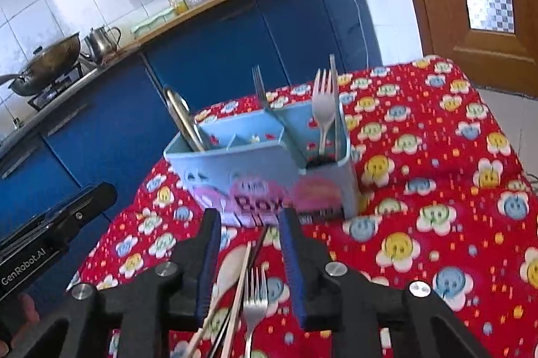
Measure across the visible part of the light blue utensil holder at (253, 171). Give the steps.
Real span ≈ 12.3 cm
Edge pixels: (250, 112), (270, 223)
Span in the image = √((270 - 250)² + (223 - 112)²) = 113 px
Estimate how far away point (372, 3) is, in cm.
134.7
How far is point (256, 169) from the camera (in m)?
0.26
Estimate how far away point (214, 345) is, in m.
0.21
